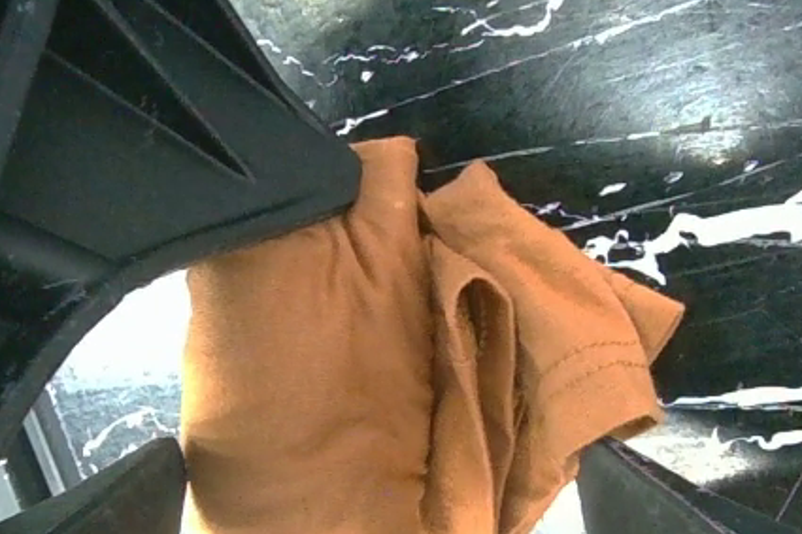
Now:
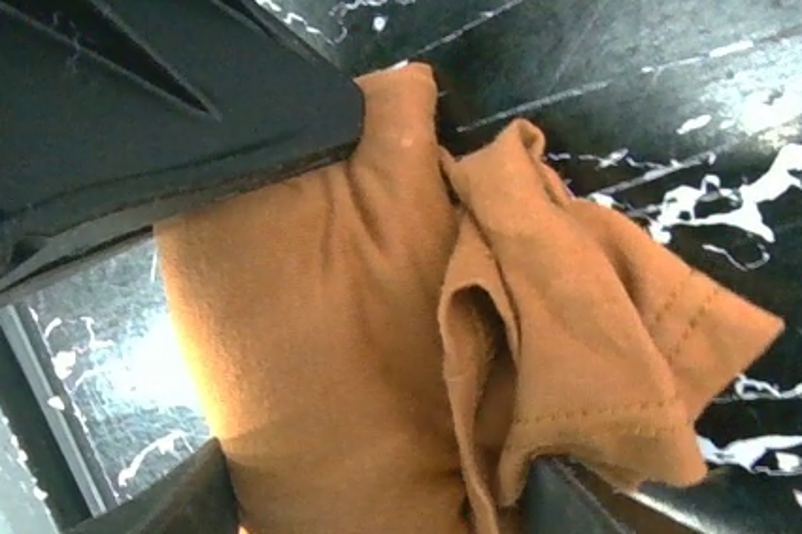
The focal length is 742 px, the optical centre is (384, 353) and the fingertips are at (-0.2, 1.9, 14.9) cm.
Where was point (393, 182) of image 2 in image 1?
[383, 233]
